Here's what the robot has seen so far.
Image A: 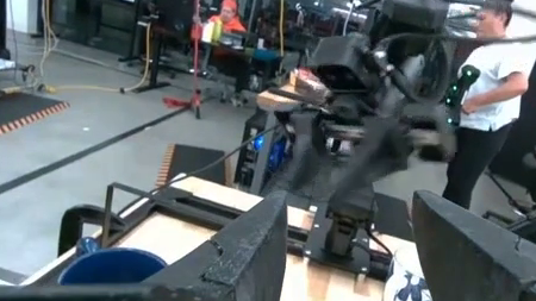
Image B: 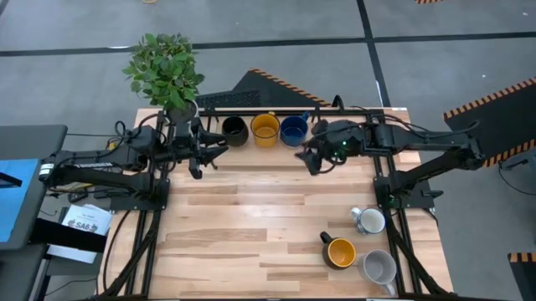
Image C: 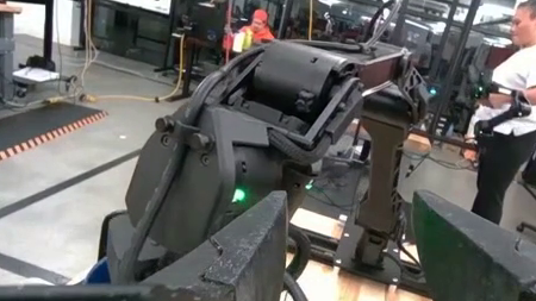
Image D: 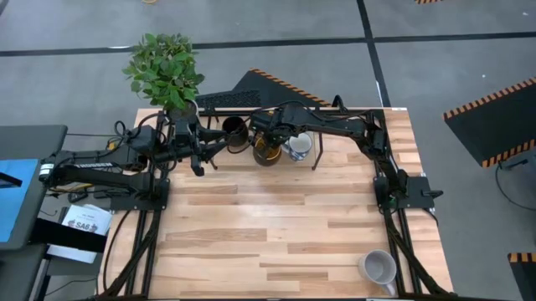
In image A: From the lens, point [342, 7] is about 4.62 meters away.
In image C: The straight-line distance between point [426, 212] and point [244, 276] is 0.05 meters.
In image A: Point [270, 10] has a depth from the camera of 4.71 meters.
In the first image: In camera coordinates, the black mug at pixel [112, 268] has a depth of 0.47 meters.
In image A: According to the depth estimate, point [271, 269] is 0.08 meters from the camera.
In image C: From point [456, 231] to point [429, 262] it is 0.02 meters.
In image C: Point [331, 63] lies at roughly 0.25 meters from the camera.
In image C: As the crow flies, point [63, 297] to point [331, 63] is 0.23 meters.
